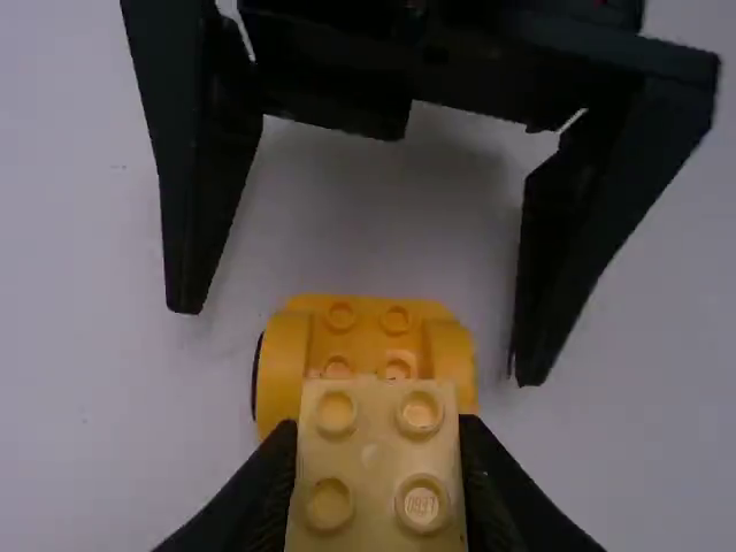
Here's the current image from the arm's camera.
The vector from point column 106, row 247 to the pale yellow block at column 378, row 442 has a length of 125 mm.
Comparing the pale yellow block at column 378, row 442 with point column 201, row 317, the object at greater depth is point column 201, row 317.
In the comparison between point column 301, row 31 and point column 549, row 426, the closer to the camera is point column 301, row 31.
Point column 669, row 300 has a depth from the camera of 170 mm.
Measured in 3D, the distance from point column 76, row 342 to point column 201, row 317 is 38 mm.
